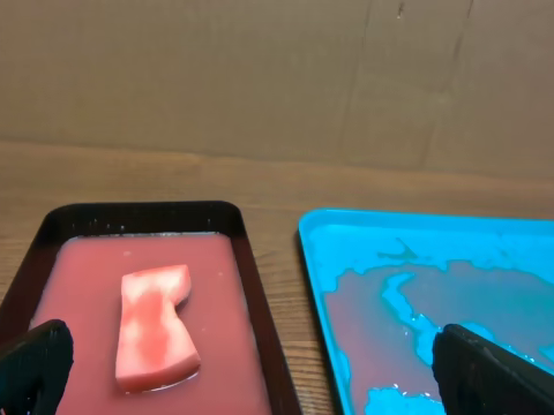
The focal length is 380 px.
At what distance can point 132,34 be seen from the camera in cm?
51.7

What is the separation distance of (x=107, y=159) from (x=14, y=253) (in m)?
0.232

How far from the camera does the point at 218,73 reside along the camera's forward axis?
553 mm

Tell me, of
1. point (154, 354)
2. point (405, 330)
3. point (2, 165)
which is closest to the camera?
point (154, 354)

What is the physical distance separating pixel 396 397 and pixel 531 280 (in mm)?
235

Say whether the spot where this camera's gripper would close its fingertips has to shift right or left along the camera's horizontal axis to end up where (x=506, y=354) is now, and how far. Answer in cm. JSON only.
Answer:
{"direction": "right", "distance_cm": 5.3}

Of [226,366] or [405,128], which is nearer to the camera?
[226,366]

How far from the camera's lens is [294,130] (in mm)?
604

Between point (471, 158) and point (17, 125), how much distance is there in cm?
74.3

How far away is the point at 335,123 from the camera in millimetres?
603

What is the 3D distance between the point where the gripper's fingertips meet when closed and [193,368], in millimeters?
183

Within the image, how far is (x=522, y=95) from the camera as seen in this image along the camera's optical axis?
1.979ft

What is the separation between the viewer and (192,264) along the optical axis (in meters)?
0.361

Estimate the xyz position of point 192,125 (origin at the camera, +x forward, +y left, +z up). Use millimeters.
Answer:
(587, 135, 131)

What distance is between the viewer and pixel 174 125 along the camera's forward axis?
58.5 centimetres

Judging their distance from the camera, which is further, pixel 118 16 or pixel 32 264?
pixel 118 16

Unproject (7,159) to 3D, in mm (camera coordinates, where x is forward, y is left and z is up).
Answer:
(517, 391, 70)

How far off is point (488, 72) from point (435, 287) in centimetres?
38.7

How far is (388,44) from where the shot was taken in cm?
55.3

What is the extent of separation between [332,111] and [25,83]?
1.536 ft

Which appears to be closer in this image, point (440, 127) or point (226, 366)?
point (226, 366)

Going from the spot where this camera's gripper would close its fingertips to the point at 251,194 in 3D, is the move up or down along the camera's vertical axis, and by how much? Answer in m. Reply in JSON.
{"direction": "up", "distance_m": 0.052}

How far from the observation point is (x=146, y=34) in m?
0.519

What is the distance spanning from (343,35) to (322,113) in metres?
0.115

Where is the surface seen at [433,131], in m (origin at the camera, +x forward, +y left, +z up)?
(0.622, -0.252, 0.122)

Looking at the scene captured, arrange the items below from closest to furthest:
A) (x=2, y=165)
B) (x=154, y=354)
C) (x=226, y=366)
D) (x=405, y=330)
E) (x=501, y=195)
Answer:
(x=154, y=354)
(x=226, y=366)
(x=405, y=330)
(x=2, y=165)
(x=501, y=195)

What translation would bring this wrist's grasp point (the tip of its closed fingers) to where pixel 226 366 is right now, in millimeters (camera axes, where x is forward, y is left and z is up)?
(175, 30, -81)
